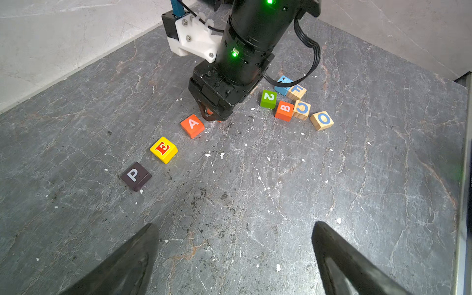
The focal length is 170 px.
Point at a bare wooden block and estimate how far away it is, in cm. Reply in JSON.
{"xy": [322, 121], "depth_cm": 31.2}
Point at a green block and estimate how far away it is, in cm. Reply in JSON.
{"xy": [269, 95], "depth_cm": 33.0}
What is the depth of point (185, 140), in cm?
29.2
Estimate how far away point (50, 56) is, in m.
0.325
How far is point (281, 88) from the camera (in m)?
0.344
